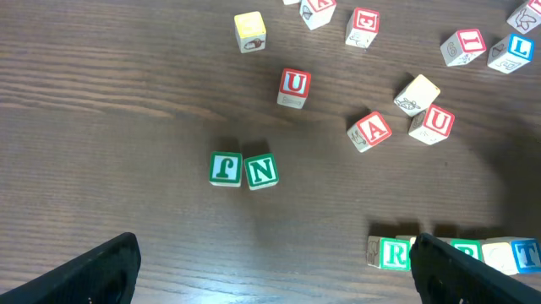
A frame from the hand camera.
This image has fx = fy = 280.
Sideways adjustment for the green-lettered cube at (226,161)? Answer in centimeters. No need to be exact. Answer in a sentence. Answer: Measured left/right from the fingertips, the green-lettered cube at (226,161) sits 4 cm to the left.
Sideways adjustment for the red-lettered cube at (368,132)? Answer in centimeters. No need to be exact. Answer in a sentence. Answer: Measured left/right from the fingertips, the red-lettered cube at (368,132) sits 10 cm to the right.
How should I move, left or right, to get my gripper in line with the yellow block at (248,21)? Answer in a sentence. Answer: Relative to the gripper, the yellow block at (248,21) is on the left.
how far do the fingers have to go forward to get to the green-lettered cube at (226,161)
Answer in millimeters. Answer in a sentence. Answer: The forward distance from the fingertips along the gripper's axis to the green-lettered cube at (226,161) is 165 mm.
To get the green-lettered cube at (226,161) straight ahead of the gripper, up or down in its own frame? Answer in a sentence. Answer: For pointing at the green-lettered cube at (226,161), the required vertical shift in the gripper frame is down.
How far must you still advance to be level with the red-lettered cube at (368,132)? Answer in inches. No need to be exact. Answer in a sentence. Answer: For the fingertips to be even with the red-lettered cube at (368,132), the arm must advance 8 in.
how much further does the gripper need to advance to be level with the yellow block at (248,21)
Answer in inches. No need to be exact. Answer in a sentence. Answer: In the pointing direction, the distance still to close between the jaws and the yellow block at (248,21) is 10 in.
